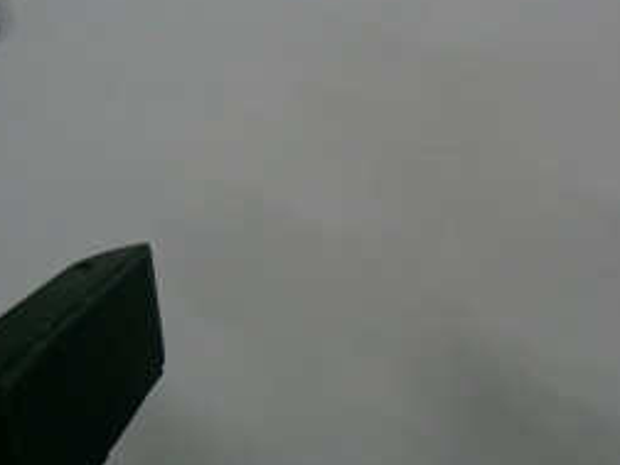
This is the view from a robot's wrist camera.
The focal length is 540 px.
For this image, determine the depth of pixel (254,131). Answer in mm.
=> 188 mm
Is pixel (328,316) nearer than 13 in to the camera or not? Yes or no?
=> Yes
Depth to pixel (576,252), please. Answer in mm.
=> 153 mm
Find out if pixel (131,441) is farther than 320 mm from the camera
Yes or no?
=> No
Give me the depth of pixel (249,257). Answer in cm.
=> 17.1 cm
